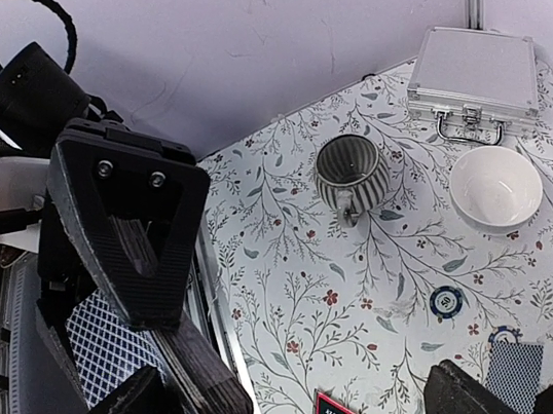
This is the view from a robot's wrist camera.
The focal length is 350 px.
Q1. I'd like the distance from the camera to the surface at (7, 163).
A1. 12.7 cm

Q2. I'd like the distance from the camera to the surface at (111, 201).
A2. 12.1 cm

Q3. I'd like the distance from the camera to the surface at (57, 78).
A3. 17.4 cm

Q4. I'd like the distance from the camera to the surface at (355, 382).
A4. 35.3 cm

